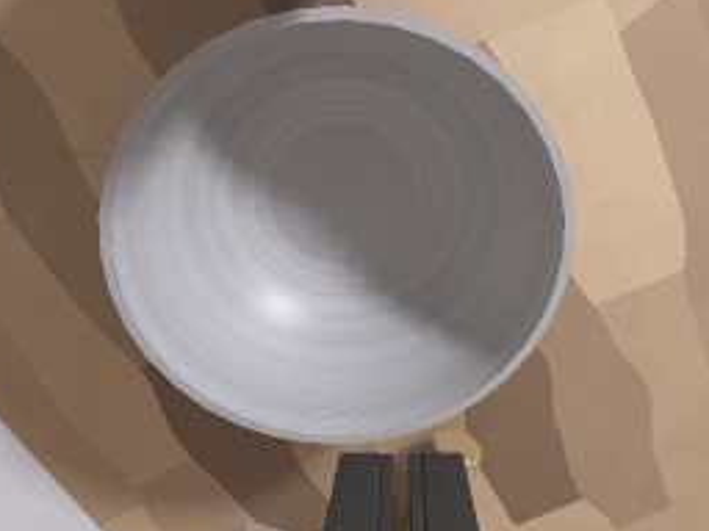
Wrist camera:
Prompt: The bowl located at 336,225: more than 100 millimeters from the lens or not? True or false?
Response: true

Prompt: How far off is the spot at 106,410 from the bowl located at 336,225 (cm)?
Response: 11.4

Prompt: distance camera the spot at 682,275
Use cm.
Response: 24.9

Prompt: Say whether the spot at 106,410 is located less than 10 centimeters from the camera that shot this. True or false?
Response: false

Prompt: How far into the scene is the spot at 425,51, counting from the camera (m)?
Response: 0.183

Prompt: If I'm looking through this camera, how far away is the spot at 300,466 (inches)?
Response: 11.0

